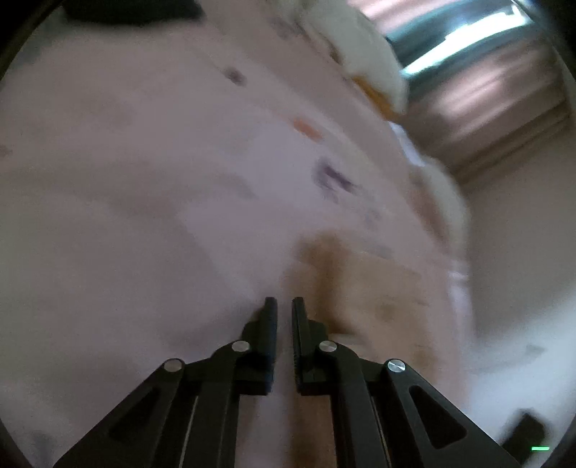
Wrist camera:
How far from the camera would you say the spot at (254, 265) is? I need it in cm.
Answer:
12.4 cm
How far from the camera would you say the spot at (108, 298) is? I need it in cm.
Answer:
6.5 cm
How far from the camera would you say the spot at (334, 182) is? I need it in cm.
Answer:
24.8 cm
